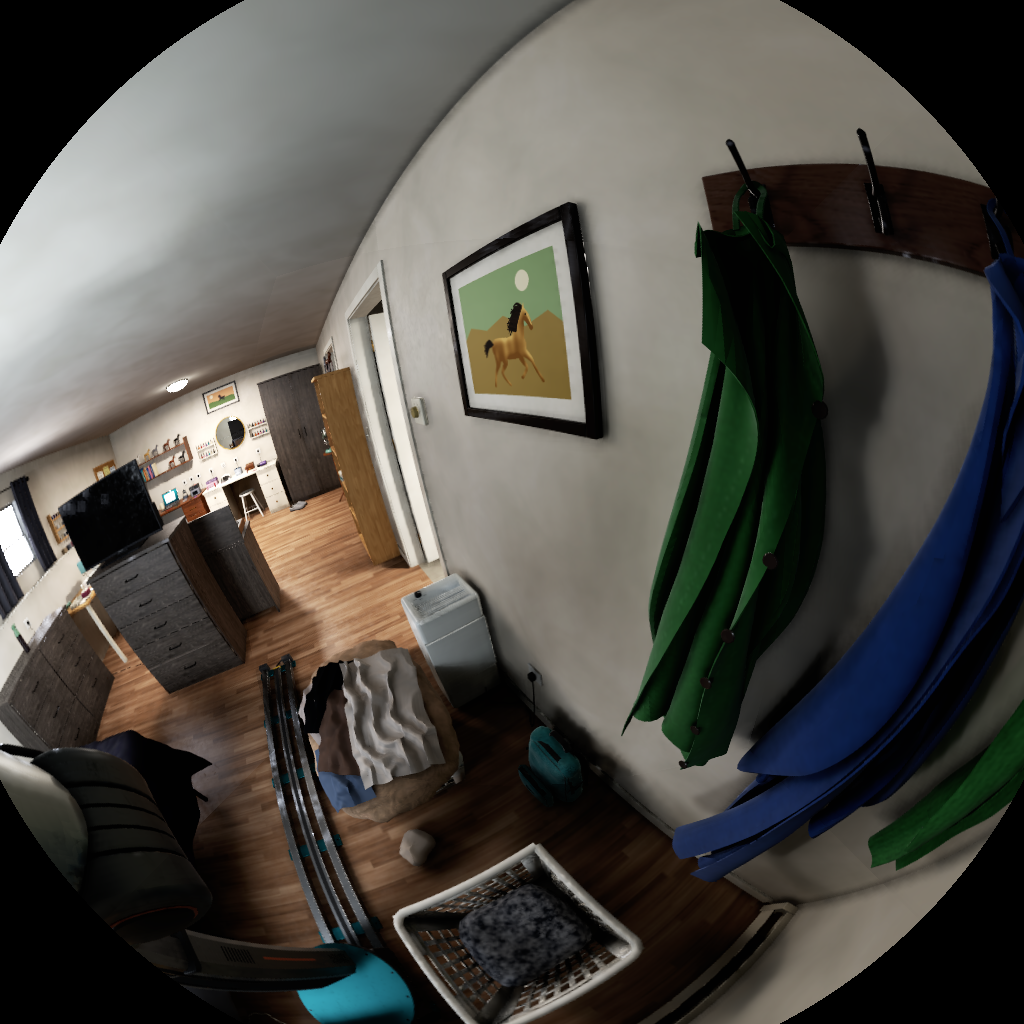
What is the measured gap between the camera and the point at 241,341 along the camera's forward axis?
92.75 inches

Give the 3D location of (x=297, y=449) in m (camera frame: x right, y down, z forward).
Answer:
(-3.265, -0.951, 4.553)

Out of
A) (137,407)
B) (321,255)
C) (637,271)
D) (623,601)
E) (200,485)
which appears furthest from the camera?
(200,485)

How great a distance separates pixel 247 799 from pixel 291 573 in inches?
91.98

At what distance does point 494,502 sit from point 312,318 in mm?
3090

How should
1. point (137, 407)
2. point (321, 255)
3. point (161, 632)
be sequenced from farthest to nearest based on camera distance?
point (137, 407), point (161, 632), point (321, 255)

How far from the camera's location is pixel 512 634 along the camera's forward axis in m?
1.359

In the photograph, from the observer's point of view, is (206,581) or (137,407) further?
(137,407)

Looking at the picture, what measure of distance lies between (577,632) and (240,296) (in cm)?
244.7

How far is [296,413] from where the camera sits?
4.379 m

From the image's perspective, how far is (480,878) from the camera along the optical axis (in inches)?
20.24

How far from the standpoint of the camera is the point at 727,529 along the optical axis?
307 millimetres

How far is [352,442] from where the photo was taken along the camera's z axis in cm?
252.3

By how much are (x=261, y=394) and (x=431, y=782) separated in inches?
207.39

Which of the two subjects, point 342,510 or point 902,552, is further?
point 342,510

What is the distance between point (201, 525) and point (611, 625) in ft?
9.208

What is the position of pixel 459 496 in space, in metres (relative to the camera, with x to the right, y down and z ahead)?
(-0.195, -0.058, 1.283)

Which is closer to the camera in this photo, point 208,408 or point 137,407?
point 137,407

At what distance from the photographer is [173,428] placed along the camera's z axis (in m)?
3.575

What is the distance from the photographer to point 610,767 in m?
1.060

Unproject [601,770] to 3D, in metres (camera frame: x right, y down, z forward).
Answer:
(0.369, 1.065, 1.127)

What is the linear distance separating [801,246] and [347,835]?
212.4 cm

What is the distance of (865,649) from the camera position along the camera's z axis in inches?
8.23
